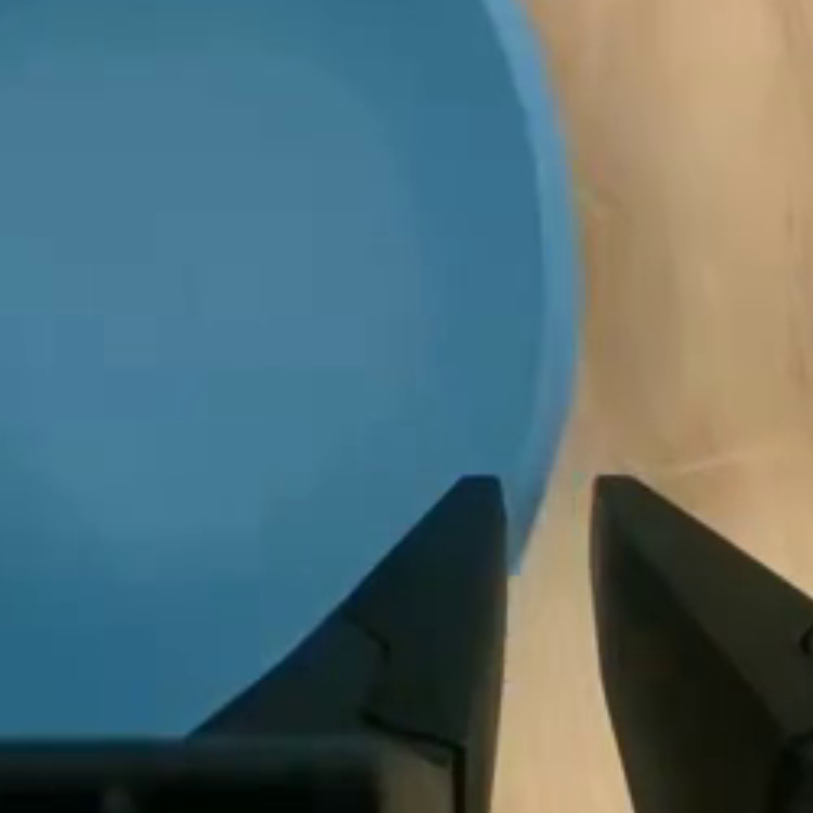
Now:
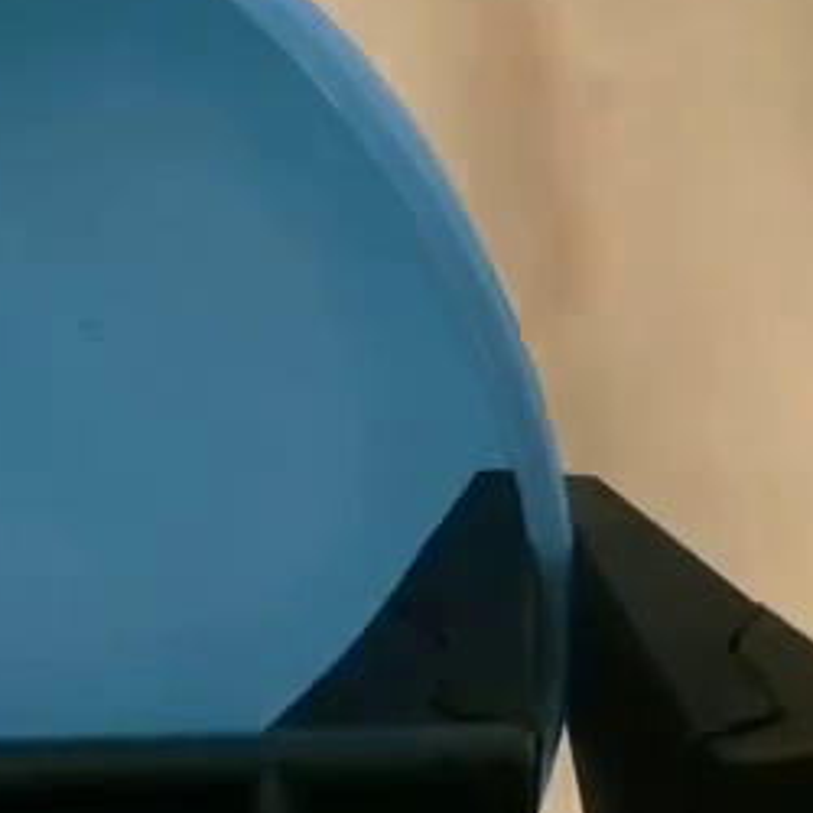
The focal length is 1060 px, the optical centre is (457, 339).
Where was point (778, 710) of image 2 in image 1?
on the gripper
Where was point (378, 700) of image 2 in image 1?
on the gripper
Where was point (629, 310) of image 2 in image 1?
out of view
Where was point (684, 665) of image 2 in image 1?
on the gripper
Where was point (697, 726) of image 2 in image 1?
on the gripper
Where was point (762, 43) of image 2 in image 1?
out of view
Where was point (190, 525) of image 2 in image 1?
out of view
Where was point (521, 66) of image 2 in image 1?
out of view
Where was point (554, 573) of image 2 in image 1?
on the gripper
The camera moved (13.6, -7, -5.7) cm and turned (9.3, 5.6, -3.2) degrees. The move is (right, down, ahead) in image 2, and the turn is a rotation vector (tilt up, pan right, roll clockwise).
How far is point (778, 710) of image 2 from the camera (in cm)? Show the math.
In image 1: it moves with the camera, so can't triangulate
Depth ~ 6.2 cm
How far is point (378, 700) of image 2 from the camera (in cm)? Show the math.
In image 1: it moves with the camera, so can't triangulate
Depth ~ 6.2 cm
